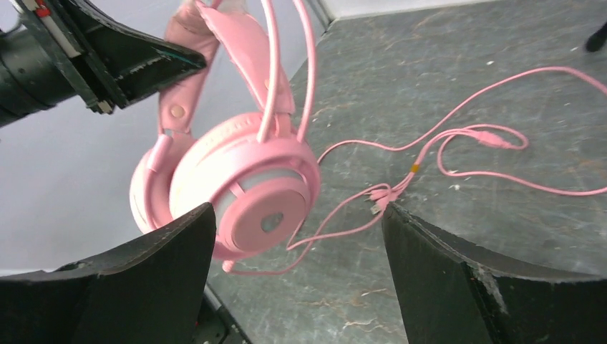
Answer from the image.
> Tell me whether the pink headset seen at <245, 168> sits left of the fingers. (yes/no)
Yes.
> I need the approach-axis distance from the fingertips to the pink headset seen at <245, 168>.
2.8 cm.
